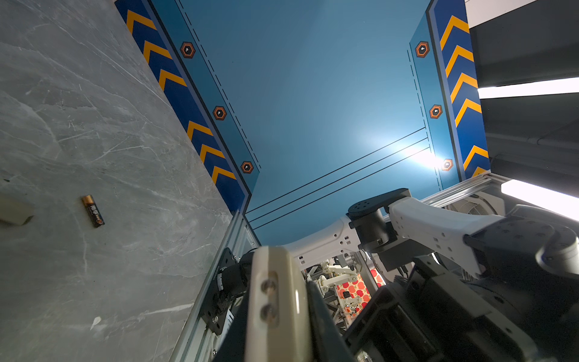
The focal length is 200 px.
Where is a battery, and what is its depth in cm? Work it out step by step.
Location: (95, 216)
Opposite edges: (85, 195), (99, 225)
Size in pixels = √((99 − 85)² + (225 − 195)²) = 33 px
Real size ≈ 4.3 cm
Distance from the camera = focal length × real size ÷ size in pixels = 200 × 4.3 ÷ 33 = 26.1 cm
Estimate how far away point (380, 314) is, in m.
0.14
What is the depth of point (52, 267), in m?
0.22
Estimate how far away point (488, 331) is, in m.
0.11
